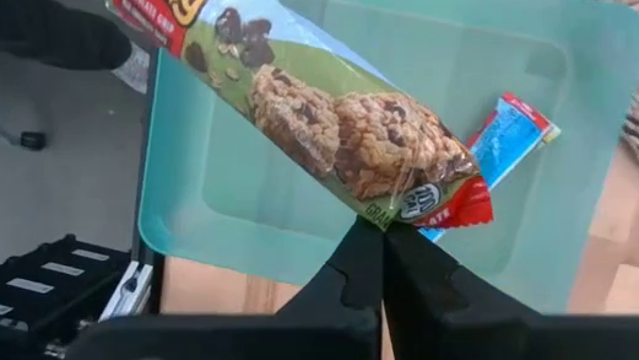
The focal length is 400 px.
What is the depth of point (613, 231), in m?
0.268
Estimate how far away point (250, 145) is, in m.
0.289
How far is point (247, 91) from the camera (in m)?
0.086
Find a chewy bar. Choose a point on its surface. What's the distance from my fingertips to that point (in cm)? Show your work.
Where the fingertips would meet: at (371, 235), depth ≈ 10.9 cm
Chewy bar: at (519, 132), depth ≈ 23.9 cm
Forward = object depth - fingertip depth = 23.9 - 10.9 = 13.0 cm
Right of the fingertips ≈ 10.3 cm
Down from the fingertips ≈ -4.0 cm
Distance = √(forward² + right² + down²) = √(13.0² + 10.3² + (-4.0)²) = 17.1 cm
